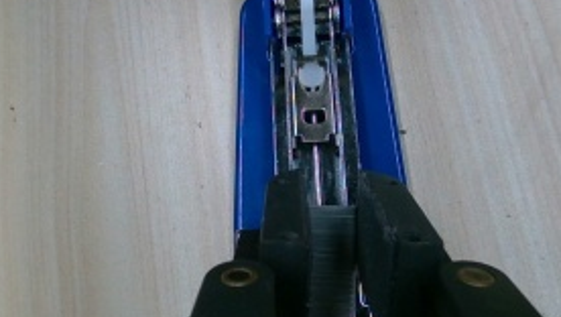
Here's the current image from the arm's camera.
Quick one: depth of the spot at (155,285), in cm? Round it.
Around 15 cm

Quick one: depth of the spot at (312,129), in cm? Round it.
Around 13 cm

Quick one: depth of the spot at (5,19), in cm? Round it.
Around 18 cm

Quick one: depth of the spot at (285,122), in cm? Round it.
Around 13 cm

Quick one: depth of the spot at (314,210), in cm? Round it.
Around 9 cm

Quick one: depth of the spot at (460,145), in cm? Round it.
Around 15 cm

